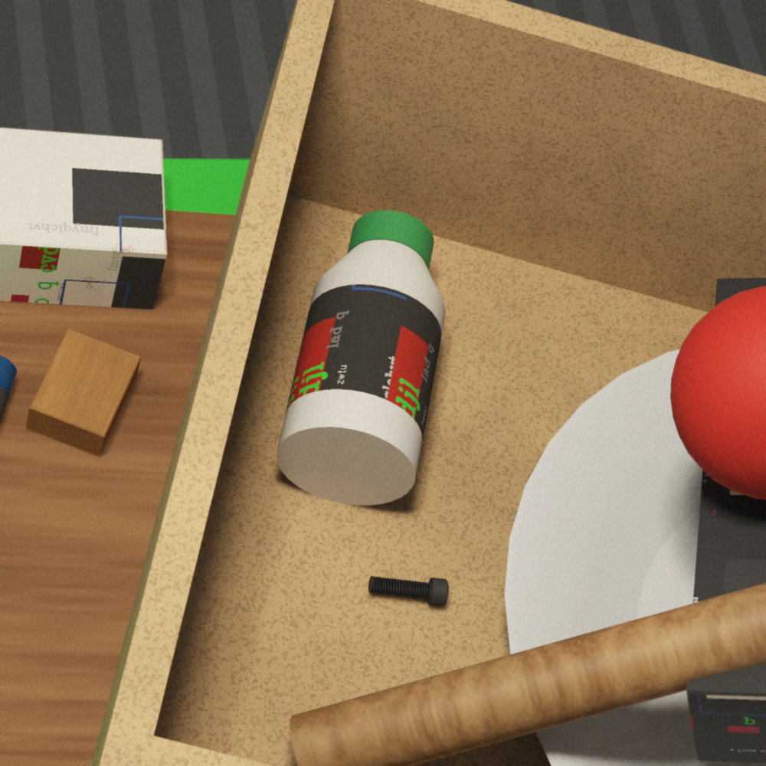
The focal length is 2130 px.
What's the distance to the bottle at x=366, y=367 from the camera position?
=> 70.7cm
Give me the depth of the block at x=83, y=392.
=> 71.8cm
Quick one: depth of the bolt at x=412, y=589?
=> 71.3cm
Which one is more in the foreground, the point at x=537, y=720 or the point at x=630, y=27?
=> the point at x=537, y=720
